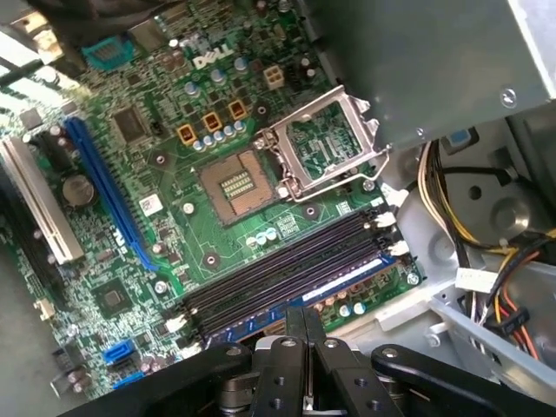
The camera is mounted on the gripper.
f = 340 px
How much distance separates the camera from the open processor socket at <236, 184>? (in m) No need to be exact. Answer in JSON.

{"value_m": 0.23}

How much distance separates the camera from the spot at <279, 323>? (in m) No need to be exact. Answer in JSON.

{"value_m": 0.21}

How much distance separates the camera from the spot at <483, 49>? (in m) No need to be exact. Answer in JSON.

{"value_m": 0.11}

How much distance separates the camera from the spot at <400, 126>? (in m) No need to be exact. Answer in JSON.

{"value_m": 0.18}

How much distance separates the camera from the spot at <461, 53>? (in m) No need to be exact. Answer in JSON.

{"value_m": 0.11}

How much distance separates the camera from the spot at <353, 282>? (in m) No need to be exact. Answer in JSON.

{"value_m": 0.20}

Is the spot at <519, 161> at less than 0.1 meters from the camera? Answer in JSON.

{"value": false}

